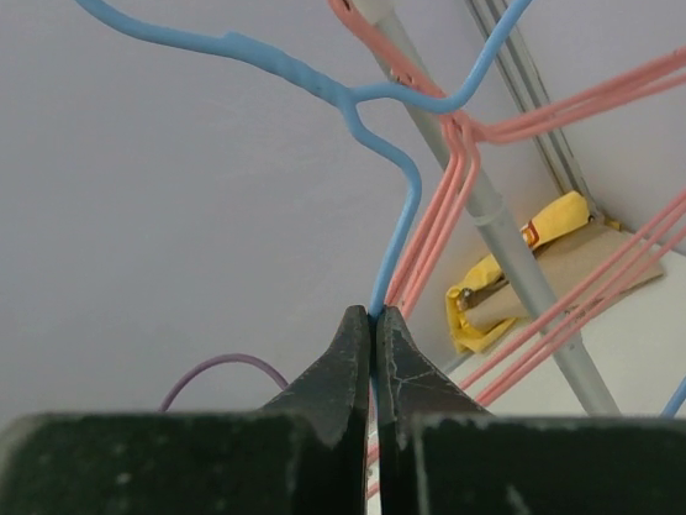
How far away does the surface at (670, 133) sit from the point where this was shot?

21.5 in

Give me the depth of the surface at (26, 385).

26.9 in

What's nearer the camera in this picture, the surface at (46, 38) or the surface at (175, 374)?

the surface at (46, 38)

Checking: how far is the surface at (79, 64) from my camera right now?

22.6 in

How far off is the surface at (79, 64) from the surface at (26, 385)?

15.5 in

